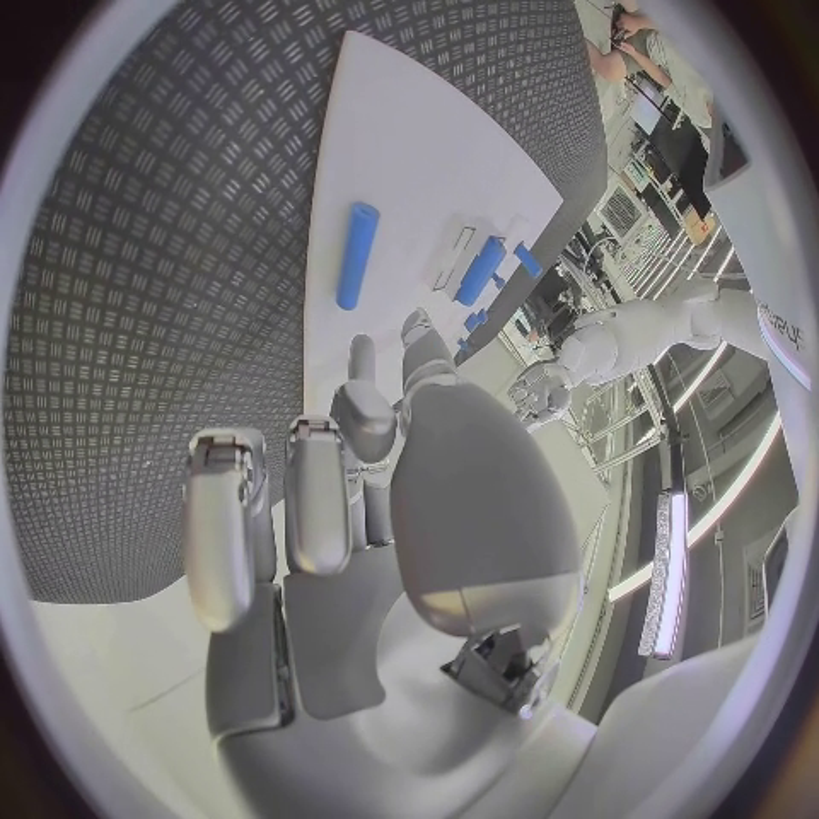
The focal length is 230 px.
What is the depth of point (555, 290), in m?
1.374
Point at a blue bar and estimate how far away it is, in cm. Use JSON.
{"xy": [485, 265], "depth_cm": 19.1}
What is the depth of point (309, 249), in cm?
10.6
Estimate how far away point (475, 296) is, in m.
0.221
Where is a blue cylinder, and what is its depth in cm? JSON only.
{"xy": [362, 217], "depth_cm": 9.6}
